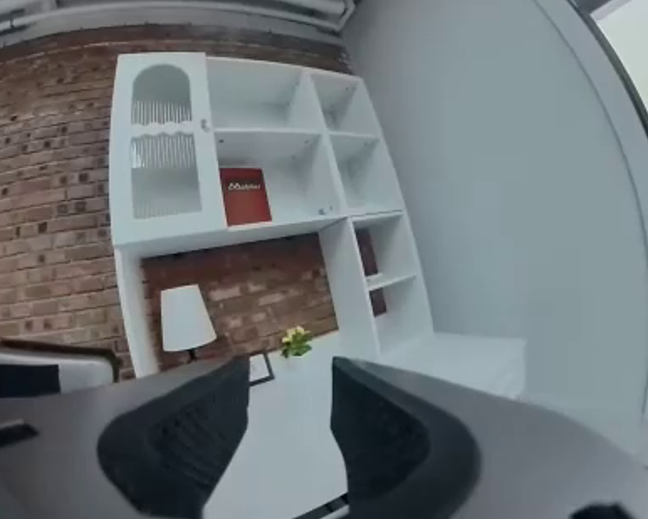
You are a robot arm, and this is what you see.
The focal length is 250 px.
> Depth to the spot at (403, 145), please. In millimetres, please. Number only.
1257
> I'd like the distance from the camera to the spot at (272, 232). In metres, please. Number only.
0.844
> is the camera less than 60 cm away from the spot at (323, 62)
no
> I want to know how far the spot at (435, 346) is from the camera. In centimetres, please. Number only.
86.9
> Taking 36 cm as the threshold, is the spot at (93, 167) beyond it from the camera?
yes
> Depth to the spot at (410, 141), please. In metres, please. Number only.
1.216
